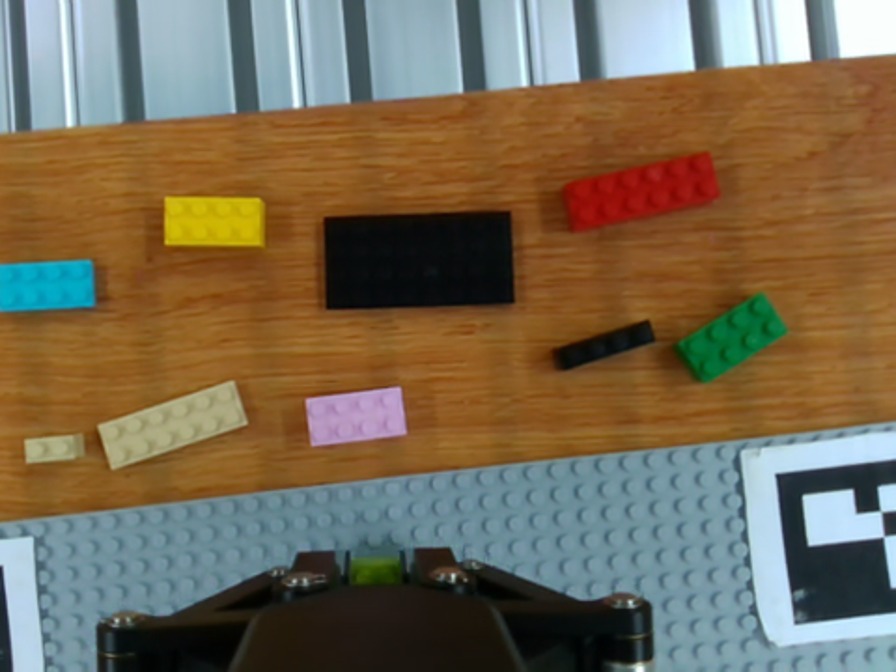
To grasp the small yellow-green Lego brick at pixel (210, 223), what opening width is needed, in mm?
16 millimeters
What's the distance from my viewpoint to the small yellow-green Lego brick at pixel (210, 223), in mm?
283 millimeters
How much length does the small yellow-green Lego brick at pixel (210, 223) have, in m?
0.033 meters
